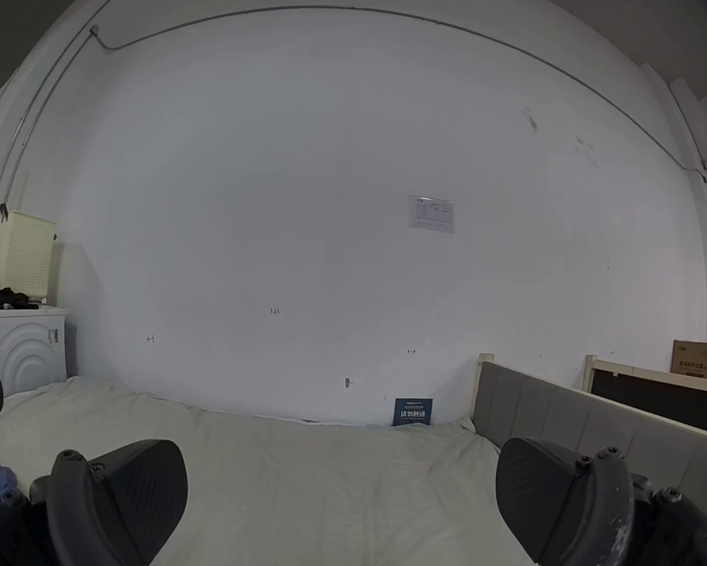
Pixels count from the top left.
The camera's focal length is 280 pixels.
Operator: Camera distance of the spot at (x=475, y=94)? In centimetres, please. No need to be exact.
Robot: 137 centimetres
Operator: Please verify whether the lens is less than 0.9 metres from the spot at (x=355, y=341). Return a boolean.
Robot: false
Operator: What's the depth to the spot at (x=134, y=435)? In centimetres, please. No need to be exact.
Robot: 62 centimetres
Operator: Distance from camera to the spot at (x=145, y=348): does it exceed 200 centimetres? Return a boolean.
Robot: false
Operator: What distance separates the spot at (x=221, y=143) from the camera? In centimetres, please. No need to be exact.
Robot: 123 centimetres
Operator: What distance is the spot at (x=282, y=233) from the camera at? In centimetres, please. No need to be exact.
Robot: 120 centimetres
